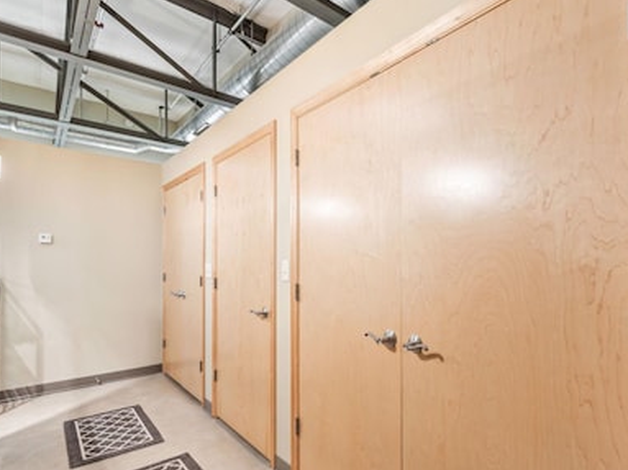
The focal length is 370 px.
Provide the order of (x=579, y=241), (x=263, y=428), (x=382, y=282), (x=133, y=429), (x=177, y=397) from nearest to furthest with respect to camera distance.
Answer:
1. (x=579, y=241)
2. (x=382, y=282)
3. (x=263, y=428)
4. (x=133, y=429)
5. (x=177, y=397)

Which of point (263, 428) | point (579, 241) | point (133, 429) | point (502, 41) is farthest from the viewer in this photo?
point (133, 429)

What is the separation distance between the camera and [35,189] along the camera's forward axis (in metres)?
4.42

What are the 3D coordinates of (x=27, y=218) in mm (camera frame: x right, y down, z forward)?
(-2872, -139, 4377)

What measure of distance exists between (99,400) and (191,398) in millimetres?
900

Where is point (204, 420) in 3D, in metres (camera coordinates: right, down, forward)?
(-0.91, 1.63, 3.34)

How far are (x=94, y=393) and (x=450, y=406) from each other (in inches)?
162

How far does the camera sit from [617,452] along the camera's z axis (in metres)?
0.85

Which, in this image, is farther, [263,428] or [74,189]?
[74,189]

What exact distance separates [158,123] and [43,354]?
10.6 feet

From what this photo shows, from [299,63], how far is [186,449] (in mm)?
2786

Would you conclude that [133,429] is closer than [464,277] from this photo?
No

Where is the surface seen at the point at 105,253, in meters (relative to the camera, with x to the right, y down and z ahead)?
(-2.30, 0.23, 4.69)

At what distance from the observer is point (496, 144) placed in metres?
1.19

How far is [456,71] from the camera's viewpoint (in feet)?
4.43

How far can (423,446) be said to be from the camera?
4.59ft

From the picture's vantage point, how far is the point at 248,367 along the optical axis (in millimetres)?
2778

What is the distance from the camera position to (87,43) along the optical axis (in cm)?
286

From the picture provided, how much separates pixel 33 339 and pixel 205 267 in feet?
7.07

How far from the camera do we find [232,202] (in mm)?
3088

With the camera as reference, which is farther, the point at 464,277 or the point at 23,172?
the point at 23,172

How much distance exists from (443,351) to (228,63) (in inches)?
145

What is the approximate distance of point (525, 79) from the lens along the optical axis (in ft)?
3.67
